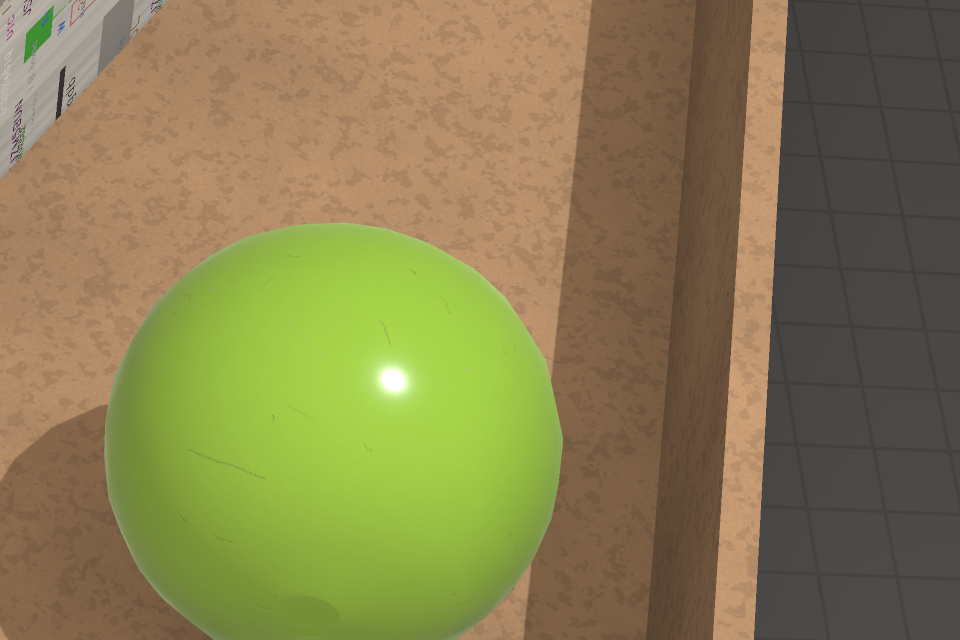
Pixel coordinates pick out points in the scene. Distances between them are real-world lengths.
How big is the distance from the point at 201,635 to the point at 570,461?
0.277 ft

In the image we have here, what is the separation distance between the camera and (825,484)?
68.8 centimetres

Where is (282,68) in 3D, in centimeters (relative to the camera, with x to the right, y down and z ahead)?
(-4.1, -5.3, 73.3)

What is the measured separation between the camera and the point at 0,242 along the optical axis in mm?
690

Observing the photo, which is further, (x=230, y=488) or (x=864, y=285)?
(x=864, y=285)

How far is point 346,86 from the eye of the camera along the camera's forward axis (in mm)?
733

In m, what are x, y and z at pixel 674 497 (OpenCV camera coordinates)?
(0.036, 0.033, 0.648)

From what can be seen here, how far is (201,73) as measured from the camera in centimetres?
72.8

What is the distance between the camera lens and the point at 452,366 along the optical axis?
1.929ft

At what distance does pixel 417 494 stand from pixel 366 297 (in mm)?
35

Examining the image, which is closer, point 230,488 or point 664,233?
point 230,488

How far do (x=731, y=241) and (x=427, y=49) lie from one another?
5.22 inches

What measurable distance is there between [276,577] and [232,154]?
14.9 cm

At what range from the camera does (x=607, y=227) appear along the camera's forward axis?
719 millimetres

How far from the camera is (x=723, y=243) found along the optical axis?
643mm

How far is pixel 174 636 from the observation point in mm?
636

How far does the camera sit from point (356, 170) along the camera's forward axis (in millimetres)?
718

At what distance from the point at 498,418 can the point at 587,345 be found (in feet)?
0.35

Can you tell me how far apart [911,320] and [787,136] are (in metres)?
0.05

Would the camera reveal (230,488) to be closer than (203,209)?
Yes

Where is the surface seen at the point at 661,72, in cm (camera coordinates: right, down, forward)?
(3.9, -5.3, 75.1)
